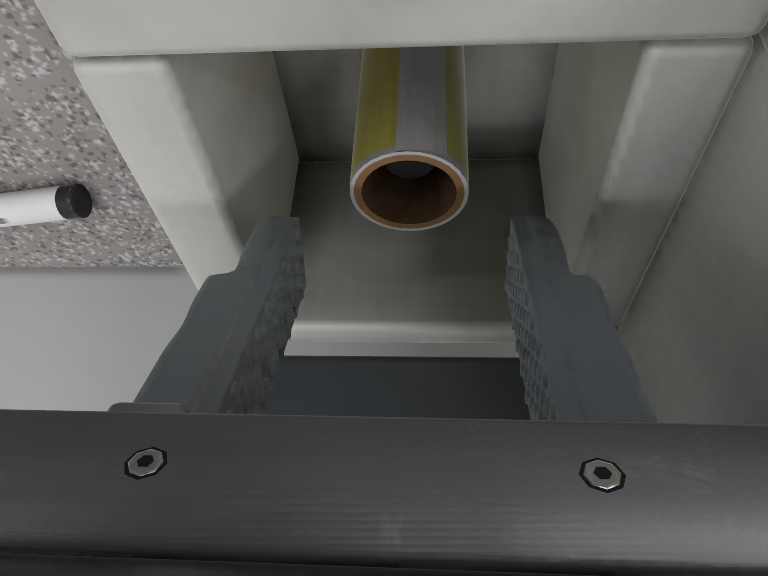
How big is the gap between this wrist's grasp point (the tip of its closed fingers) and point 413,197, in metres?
0.03

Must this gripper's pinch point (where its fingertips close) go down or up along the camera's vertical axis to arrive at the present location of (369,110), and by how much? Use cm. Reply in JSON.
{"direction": "up", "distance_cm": 3.7}

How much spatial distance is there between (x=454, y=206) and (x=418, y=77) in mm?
35

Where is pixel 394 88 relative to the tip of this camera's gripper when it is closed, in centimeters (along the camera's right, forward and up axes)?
(-0.2, 0.5, 4.3)

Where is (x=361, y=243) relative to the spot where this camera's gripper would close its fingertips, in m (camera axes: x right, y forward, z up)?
(-0.013, 0.062, 0.006)

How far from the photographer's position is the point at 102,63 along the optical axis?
0.13 metres

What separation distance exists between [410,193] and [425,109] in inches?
1.13

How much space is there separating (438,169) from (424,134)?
0.093 ft

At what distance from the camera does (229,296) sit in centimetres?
12.6

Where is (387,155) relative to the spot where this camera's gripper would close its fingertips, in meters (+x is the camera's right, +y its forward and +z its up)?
(-0.004, -0.006, 0.023)

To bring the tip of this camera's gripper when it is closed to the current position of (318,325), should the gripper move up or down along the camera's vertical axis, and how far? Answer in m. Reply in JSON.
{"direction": "down", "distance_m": 0.022}

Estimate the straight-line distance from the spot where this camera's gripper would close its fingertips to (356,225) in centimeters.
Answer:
7.0

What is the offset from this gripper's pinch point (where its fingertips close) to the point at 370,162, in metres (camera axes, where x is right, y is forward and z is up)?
(-0.009, -0.004, 0.022)

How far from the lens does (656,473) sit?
69 mm

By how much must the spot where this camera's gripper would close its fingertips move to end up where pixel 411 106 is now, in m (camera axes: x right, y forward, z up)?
(0.002, 0.000, 0.037)

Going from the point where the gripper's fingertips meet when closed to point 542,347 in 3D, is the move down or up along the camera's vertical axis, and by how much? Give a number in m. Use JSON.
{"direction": "down", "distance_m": 0.020}

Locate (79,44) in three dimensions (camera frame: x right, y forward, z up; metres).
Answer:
(-0.057, 0.121, 0.046)

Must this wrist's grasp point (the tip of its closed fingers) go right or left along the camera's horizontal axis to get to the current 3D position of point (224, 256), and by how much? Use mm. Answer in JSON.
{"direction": "left", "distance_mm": 49}

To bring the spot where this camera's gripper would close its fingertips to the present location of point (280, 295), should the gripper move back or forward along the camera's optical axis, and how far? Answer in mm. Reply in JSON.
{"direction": "back", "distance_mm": 23}

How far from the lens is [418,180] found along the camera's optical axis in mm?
188
